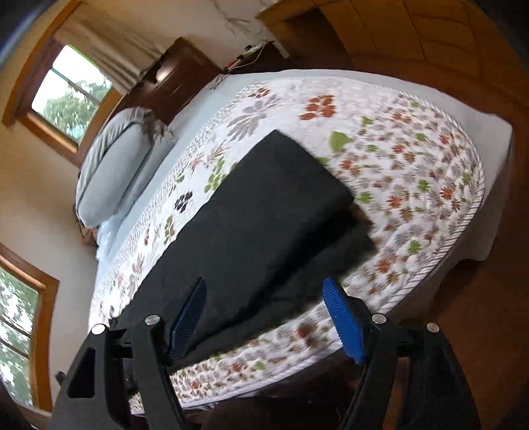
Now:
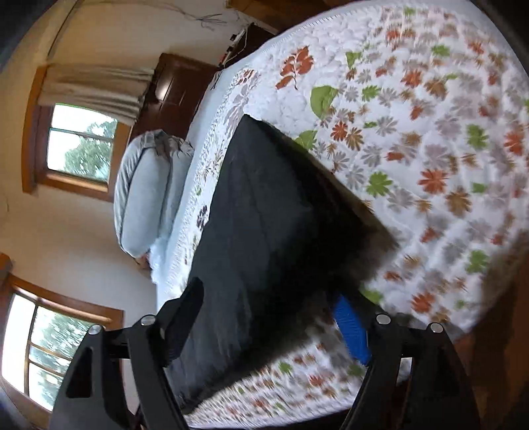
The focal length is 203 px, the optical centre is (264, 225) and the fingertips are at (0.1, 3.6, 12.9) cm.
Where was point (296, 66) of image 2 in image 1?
[320, 108]
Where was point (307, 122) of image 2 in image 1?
[324, 152]
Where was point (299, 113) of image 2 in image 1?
[318, 144]
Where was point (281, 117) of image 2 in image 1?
[301, 141]
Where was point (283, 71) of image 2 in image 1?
[308, 108]
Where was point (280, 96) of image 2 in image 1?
[303, 126]
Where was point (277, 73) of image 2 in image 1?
[301, 106]
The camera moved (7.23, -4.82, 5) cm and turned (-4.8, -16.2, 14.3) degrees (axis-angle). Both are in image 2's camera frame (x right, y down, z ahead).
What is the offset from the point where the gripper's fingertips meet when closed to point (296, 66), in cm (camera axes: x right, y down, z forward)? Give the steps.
Match in image 1: (320, 108)
Lens distortion: large, but it mostly cancels out here
Without the rotation = (320, 108) rotated by (4.8, 16.2, -14.3) degrees = (353, 49)
Shift in x = 353 - 296 = 57 px
Pixels from centre = 353 - 264 = 89 px
Depth = (focal length * move right - pixels from centre * move ahead) / shift = (203 * 7.23 - 89 * 5) / 57 = (1467.69 - 445) / 57 = 1022.69 / 57 = 17.9 cm
Right of the camera ~ 3.6 cm
Down from the camera ~ -18.4 cm
From the fingertips = (right, down, depth) - fingertips = (3.6, -18.4, 17.9) - (0.1, 3.6, 12.9) = (3.5, -22.0, 5.0) cm
Between the fingers? no
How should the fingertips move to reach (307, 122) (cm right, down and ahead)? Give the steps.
Match in image 1: (324, 152)
Lens distortion: large, but it mostly cancels out here
Without the rotation = (324, 152) rotated by (4.8, 16.2, -14.3) degrees = (370, 99)
Shift in x = 370 - 307 = 63 px
Pixels from centre = 370 - 264 = 106 px
Depth = (focal length * move right - pixels from centre * move ahead) / shift = (203 * 7.23 - 106 * 5) / 63 = (1467.69 - 530) / 63 = 937.69 / 63 = 14.9 cm
Right of the camera ~ 3.5 cm
Down from the camera ~ -8.5 cm
From the fingertips = (right, down, depth) - fingertips = (3.5, -8.5, 14.9) - (0.1, 3.6, 12.9) = (3.4, -12.1, 2.0) cm
Between the fingers? no
